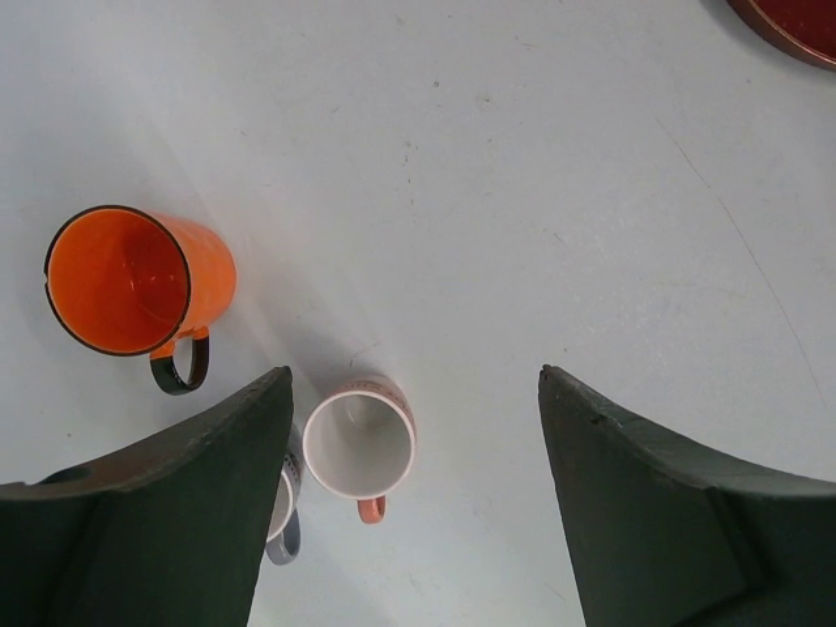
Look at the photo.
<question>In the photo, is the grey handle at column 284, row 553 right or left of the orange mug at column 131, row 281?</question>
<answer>right</answer>
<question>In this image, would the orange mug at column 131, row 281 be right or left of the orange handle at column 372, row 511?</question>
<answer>left</answer>
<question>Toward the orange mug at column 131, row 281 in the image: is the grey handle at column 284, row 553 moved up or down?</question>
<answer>up</answer>
